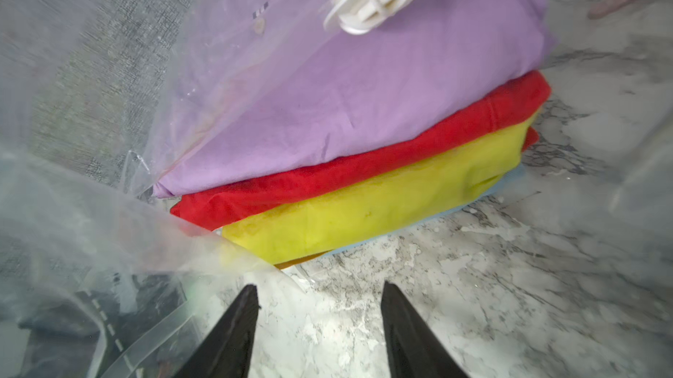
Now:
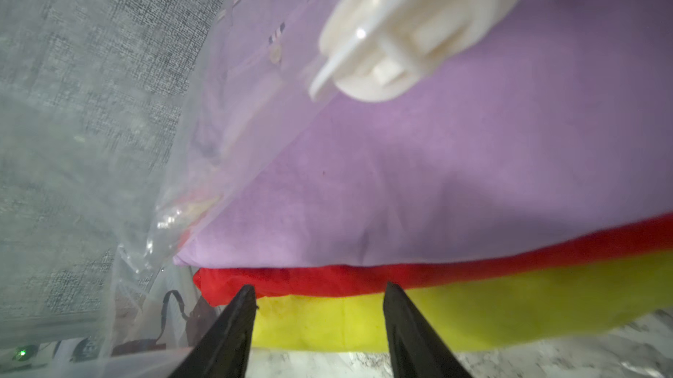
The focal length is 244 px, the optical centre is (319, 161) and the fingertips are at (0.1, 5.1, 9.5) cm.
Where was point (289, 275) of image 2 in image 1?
[265, 184]
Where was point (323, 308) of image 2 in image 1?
[290, 218]
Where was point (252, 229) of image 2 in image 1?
[239, 149]
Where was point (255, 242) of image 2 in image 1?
[242, 156]
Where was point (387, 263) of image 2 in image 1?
[340, 157]
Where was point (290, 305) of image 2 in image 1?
[262, 223]
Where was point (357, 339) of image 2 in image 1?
[315, 238]
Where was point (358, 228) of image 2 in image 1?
[323, 134]
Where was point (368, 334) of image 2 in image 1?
[323, 232]
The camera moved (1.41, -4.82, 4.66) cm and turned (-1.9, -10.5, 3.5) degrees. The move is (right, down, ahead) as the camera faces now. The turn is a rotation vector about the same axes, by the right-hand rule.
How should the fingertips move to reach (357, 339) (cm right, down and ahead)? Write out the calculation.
Same point in image 1: (315, 238)
Lens distortion: small
Without the rotation = (315, 238) rotated by (1.9, 10.5, -3.5) degrees = (364, 229)
Disparity in y = 229 - 339 = -110 px
Pixels from centre = 229 - 161 = 68 px
Depth = (focal length * move down - pixels from centre * move ahead) / disparity = (244 * (-4.82) - 68 * 4.66) / (-110) = (-1176.08 - 316.88) / (-110) = -1492.96 / (-110) = 13.6 cm
Right of the camera ≈ 2.1 cm
Down from the camera ≈ 9.3 cm
Offset = (right, down, depth) - fingertips = (2.1, 9.3, 13.6) - (0.1, 5.1, 9.5) = (2.0, 4.2, 4.1) cm
Between the fingers? no
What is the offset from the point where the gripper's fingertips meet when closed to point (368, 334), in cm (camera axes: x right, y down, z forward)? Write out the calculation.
Same point in image 1: (323, 232)
Lens distortion: small
Without the rotation = (323, 232) rotated by (1.9, 10.5, -3.5) degrees = (372, 223)
Disparity in y = 223 - 334 = -111 px
Pixels from centre = 223 - 161 = 62 px
Depth = (focal length * move down - pixels from centre * move ahead) / disparity = (244 * (-4.82) - 62 * 4.66) / (-111) = (-1176.08 - 288.92) / (-111) = -1465 / (-111) = 13.2 cm
Right of the camera ≈ 2.7 cm
Down from the camera ≈ 8.8 cm
Offset = (right, down, depth) - fingertips = (2.7, 8.8, 13.2) - (0.1, 5.1, 9.5) = (2.6, 3.7, 3.7) cm
Between the fingers? no
